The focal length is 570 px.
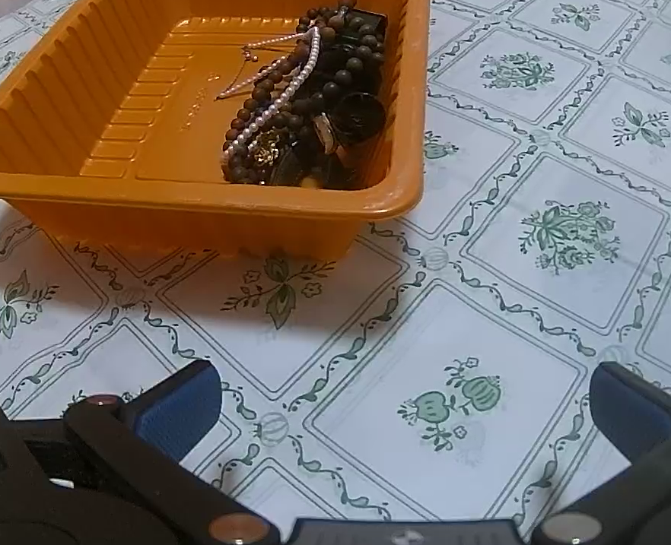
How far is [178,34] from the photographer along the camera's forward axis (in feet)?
1.232

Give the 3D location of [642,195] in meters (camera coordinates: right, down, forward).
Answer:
(0.152, -0.037, 0.251)

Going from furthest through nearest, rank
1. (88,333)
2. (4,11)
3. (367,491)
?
(4,11) > (88,333) > (367,491)

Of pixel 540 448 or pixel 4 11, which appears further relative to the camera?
pixel 4 11

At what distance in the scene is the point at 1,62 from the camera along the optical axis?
39.8 centimetres

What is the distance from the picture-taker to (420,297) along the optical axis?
23.1 cm

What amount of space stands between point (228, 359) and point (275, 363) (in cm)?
1.9

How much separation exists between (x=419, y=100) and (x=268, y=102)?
0.077 metres

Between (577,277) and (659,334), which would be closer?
(659,334)

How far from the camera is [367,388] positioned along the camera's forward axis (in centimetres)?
21.0

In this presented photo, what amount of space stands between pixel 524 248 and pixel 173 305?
155 mm

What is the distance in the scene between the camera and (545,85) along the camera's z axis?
31.3 cm

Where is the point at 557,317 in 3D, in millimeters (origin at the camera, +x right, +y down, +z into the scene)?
(90, 19, 219)

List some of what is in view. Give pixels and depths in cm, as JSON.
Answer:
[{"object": "orange plastic tray", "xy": [39, 103], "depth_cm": 26.0}]

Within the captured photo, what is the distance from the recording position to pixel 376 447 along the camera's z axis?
195 millimetres

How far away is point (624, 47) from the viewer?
33.2cm

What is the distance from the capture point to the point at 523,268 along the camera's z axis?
0.235 m

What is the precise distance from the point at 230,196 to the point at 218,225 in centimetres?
3.8
